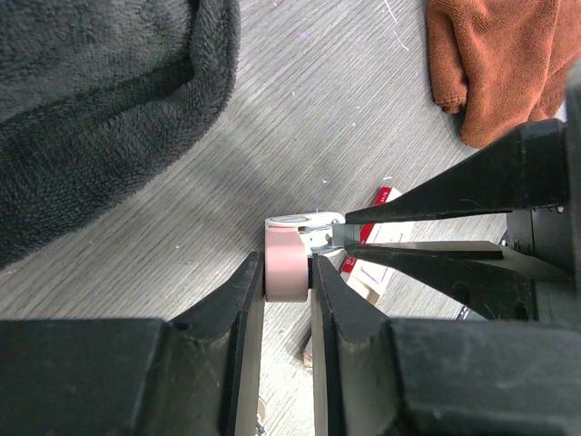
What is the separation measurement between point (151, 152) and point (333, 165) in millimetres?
141

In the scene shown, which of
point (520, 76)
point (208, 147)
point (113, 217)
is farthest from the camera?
point (520, 76)

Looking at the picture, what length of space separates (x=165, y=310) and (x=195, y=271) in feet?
0.076

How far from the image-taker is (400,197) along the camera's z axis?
0.514 feet

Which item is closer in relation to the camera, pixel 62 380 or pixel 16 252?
pixel 62 380

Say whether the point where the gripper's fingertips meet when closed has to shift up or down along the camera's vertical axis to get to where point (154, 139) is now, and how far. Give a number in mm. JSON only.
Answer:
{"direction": "up", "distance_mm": 41}

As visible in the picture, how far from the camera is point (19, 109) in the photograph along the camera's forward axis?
0.278ft

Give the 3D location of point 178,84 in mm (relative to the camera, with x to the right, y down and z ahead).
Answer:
(-36, -43, 113)

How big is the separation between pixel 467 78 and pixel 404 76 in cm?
5.5

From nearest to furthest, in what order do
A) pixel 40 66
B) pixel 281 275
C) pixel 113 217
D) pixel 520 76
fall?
1. pixel 40 66
2. pixel 281 275
3. pixel 113 217
4. pixel 520 76

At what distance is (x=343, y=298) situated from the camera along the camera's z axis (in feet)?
0.314

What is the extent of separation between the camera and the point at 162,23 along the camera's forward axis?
0.091m

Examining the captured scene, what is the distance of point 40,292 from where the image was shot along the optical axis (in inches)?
5.57

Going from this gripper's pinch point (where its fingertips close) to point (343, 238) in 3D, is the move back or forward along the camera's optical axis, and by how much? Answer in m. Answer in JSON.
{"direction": "forward", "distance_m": 0.045}

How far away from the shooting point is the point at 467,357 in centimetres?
3.3

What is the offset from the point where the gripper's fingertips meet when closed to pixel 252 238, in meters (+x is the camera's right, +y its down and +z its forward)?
(-0.019, -0.006, 0.048)

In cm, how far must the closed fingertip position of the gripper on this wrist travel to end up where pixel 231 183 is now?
5.9

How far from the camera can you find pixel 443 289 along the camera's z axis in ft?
0.455

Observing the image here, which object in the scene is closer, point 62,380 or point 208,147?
point 62,380

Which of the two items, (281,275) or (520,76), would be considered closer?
(281,275)

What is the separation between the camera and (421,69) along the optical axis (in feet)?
0.885

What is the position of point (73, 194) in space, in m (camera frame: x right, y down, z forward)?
(-0.061, -0.007, 0.099)

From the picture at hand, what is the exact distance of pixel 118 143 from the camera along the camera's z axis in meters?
0.102

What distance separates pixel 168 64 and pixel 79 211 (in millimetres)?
51

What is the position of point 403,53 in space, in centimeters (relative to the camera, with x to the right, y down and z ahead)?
(8.1, -12.0, 25.5)

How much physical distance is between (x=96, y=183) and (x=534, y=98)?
31.9 centimetres
